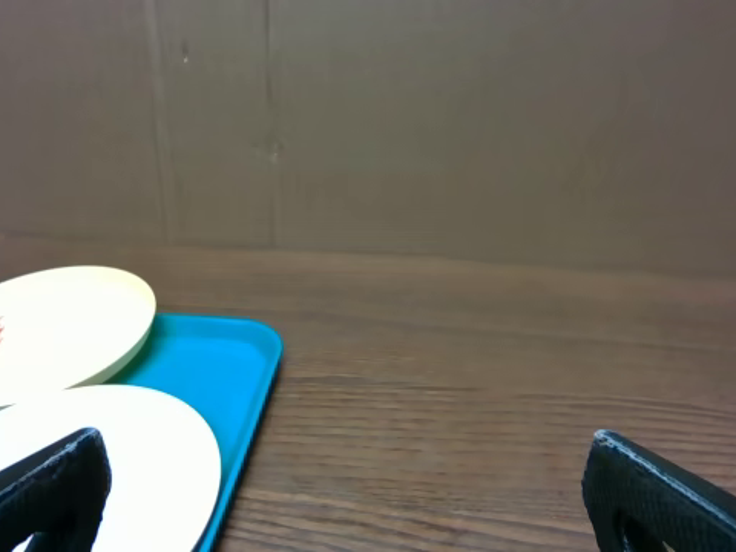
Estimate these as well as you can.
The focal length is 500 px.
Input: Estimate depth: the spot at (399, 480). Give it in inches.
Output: about 12.4 inches
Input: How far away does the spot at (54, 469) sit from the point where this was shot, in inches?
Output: about 3.0 inches
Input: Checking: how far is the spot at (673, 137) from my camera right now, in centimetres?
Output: about 55.0 centimetres
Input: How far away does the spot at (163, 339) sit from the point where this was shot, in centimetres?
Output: about 44.0 centimetres
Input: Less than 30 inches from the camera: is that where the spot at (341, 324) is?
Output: yes
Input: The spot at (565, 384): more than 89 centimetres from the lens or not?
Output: no
